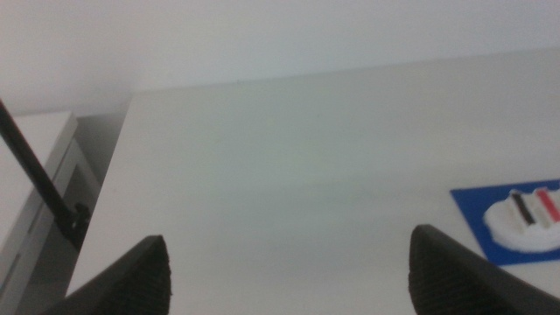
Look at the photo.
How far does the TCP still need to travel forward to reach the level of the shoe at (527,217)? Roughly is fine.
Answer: 0.22 meters.
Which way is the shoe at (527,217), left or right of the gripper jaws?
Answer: Right.
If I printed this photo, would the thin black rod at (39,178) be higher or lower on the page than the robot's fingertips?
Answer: Higher.
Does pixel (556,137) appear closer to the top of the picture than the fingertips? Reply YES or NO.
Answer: YES.
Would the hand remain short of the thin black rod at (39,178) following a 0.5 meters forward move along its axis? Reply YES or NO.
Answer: NO.
